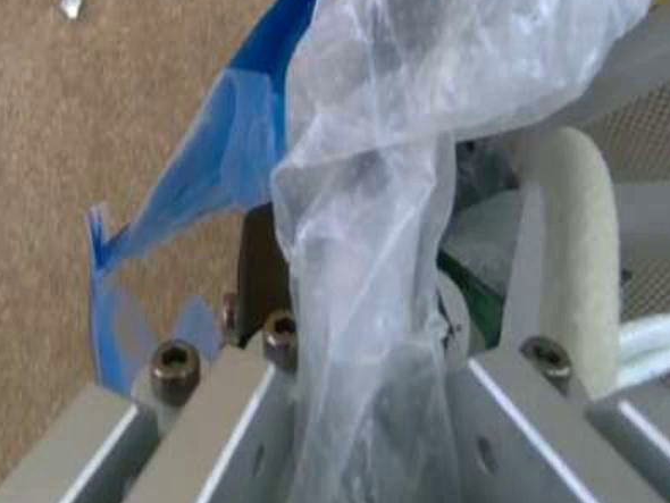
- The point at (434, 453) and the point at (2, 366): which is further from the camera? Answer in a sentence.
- The point at (2, 366) is the more distant one.
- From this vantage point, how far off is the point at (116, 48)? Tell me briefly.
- Approximately 433 mm.
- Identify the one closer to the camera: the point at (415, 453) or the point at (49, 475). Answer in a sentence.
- The point at (49, 475) is closest.
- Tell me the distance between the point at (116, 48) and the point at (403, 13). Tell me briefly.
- About 389 mm apart.
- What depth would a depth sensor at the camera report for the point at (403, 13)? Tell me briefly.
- 108 mm from the camera.
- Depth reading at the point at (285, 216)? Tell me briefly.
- Looks like 112 mm.
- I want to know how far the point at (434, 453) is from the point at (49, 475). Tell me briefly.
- Roughly 62 mm.
